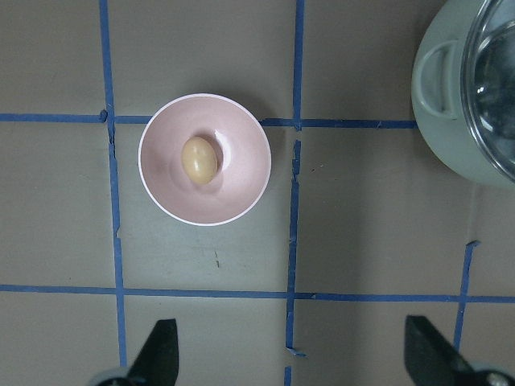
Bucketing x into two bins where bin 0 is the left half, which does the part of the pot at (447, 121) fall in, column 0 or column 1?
column 1
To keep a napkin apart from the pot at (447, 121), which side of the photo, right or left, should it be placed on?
left
